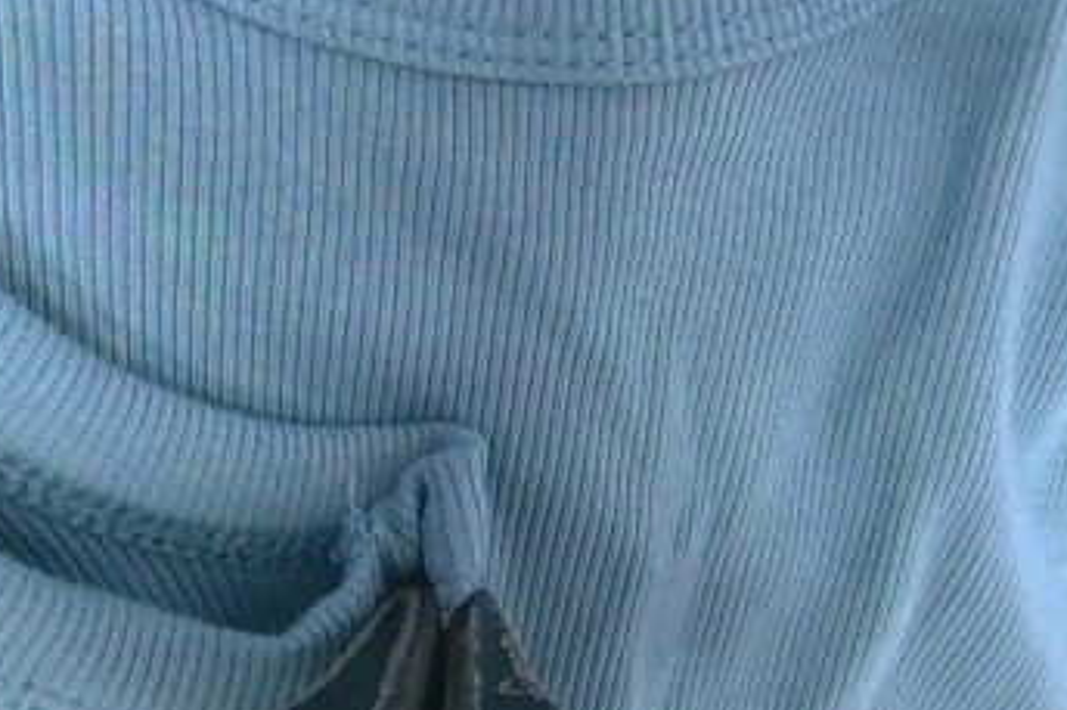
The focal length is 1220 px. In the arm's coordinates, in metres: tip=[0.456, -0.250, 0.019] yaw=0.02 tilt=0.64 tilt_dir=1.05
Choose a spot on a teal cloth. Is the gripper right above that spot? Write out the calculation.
Teal cloth: at (103, 218)
Where the gripper would land: (440, 601)
Gap right in the image ≈ -0.036 m
Gap up in the image ≈ 0.049 m
Image right, in the arm's axes = (cos(yaw), sin(yaw)) = (cos(0.02), sin(0.02)) = (1.000, 0.020)
Image up, in the arm's axes = (-sin(yaw), cos(yaw)) = (-0.020, 1.000)
Move = gap right * image right + gap up * image up = -0.036 * (1.000, 0.020) + 0.049 * (-0.020, 1.000) = (-0.037, 0.048) m
New position = tip + move = (0.456, -0.250) + (-0.037, 0.048) = (0.419, -0.202) m
Distance to move = sqrt((-0.037)^2 + 0.048^2) = 0.061 m
Lined up (within 0.02 m)? 0.061 >= 0.02, so no
